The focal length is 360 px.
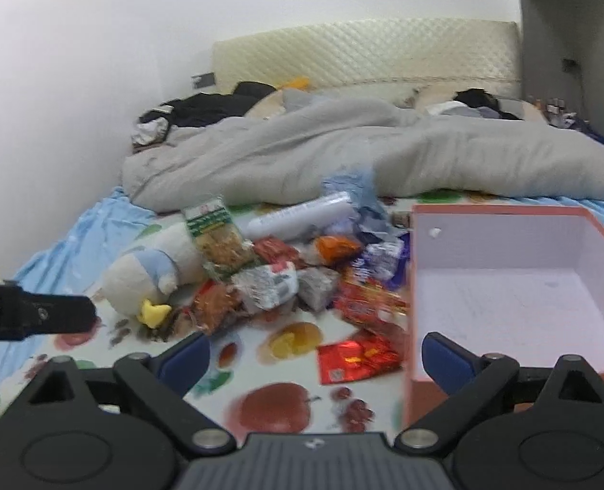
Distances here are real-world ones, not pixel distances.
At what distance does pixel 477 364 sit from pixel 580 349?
418 millimetres

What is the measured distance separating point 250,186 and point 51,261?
0.583 metres

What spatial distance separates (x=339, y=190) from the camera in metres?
0.761

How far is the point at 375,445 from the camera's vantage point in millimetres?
54

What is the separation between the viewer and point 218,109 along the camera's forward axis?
1.541m

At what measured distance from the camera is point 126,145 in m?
1.874

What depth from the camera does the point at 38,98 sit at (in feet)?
3.938

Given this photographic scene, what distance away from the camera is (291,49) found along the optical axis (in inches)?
71.59

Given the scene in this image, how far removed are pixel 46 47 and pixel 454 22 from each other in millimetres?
2123

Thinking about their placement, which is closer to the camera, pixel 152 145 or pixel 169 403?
pixel 169 403

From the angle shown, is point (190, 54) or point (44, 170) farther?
point (190, 54)

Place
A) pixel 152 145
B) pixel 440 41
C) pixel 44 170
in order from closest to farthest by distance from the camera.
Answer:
pixel 44 170
pixel 440 41
pixel 152 145

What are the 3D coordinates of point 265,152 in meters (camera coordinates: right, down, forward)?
(-0.094, -0.237, 0.884)

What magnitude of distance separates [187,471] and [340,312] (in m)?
0.475

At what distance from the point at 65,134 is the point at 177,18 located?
111.6 centimetres

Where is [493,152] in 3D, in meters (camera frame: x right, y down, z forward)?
(0.461, -0.227, 0.749)

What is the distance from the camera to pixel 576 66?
1.409 metres

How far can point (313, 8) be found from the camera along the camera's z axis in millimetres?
1747

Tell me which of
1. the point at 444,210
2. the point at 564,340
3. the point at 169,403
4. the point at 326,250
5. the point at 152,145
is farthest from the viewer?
the point at 152,145

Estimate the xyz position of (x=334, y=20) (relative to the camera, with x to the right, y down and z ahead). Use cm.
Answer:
(17.8, -131.2, 176.9)

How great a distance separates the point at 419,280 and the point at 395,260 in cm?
5.1

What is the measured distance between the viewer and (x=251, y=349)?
18.47 inches

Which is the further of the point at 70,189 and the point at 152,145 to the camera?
the point at 152,145
